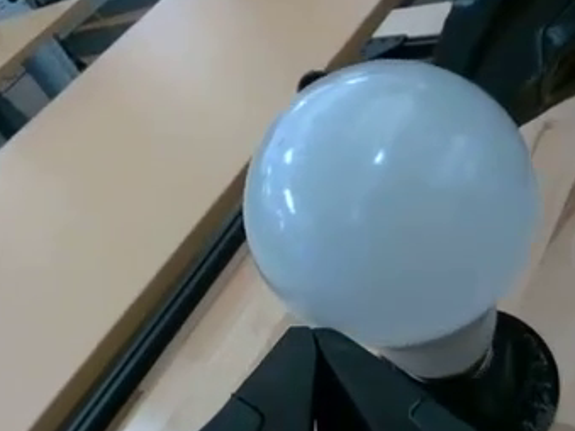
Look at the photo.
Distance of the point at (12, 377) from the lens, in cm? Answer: About 58.7 centimetres
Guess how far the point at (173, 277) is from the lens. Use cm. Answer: About 61.8 centimetres
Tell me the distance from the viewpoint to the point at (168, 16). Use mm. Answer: About 1332 millimetres
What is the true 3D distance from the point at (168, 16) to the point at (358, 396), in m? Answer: About 1.385 metres
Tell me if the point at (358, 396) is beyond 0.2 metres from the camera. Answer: No
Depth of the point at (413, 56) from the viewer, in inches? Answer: About 27.4 inches
